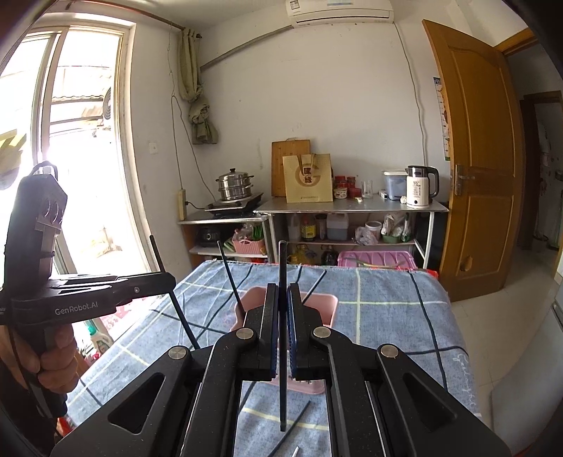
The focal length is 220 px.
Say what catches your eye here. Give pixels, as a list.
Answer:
- loose black chopstick (293,426)

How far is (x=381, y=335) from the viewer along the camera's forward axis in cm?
36.3

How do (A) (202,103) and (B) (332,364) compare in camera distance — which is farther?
(A) (202,103)

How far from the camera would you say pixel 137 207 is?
49.02 inches

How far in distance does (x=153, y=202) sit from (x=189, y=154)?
1.726 feet

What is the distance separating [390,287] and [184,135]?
1.721 meters

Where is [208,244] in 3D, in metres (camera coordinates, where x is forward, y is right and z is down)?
(1.652, -0.566, 0.067)

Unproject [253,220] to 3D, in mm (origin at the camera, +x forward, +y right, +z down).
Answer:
(1325, -163, -93)

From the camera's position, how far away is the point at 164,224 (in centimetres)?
140.5

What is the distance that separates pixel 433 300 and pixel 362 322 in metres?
0.200

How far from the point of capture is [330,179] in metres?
1.335

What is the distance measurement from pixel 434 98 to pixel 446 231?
3.366ft

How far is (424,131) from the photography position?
3.974 feet

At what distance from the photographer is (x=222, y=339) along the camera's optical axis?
0.073 metres

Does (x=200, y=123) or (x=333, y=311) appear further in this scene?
(x=200, y=123)

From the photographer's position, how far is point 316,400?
0.262 m

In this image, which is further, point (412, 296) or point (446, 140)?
point (446, 140)

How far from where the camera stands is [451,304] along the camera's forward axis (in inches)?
46.14
